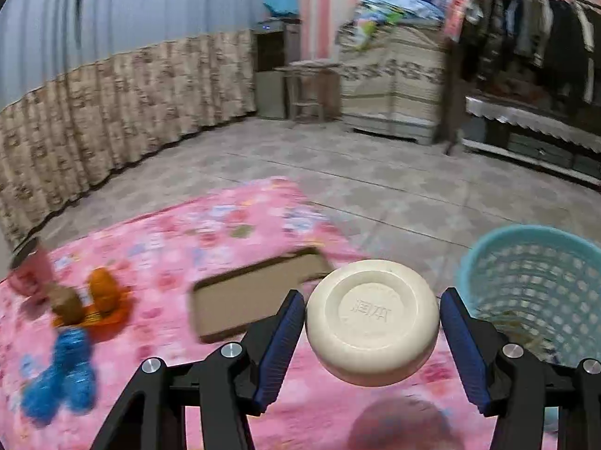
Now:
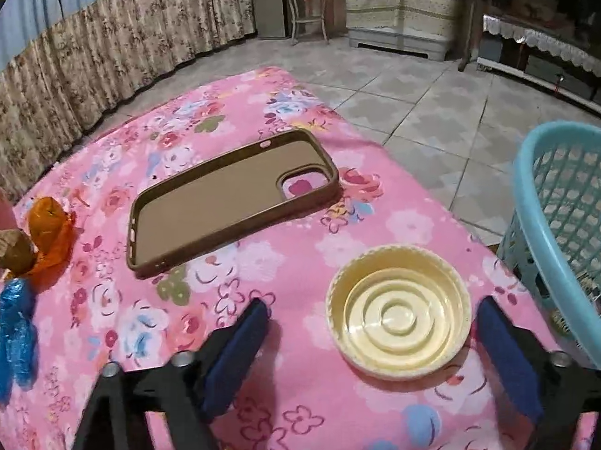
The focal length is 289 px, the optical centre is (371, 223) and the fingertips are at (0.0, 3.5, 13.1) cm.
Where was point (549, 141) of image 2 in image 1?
[493, 245]
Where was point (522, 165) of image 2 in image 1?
[463, 275]
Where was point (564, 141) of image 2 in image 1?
[508, 242]
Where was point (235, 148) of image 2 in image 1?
[267, 257]
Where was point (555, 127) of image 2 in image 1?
[497, 232]
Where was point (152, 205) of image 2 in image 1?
[205, 291]
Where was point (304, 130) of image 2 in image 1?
[315, 247]
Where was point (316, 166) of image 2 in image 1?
[324, 275]
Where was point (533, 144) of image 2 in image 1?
[476, 251]
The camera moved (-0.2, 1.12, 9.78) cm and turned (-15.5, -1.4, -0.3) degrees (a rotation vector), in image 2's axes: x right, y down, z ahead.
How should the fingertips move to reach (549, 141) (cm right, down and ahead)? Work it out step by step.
Match in image 1: (493, 245)
Lens distortion: too large to triangulate
Depth by eye ≈ 19.3 cm
Right of the camera ≈ 14.3 cm
Down from the camera ≈ -6.6 cm
From the fingertips = (right, down, depth) - fingertips = (14.3, -6.6, 19.3) - (0.0, 3.5, 13.1) = (14.3, -10.1, 6.2) cm
Between the fingers? no
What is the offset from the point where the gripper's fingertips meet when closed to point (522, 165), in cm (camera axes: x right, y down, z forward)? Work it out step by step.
Match in image 1: (463, 275)
Lens distortion: too large to triangulate
Depth by eye ≈ 15.4 cm
Right of the camera ≈ 9.1 cm
Down from the camera ≈ -3.5 cm
From the fingertips = (right, down, depth) - fingertips = (9.1, -3.5, 15.4) - (0.0, 3.5, 13.1) = (9.1, -7.0, 2.3) cm
Between the fingers? no
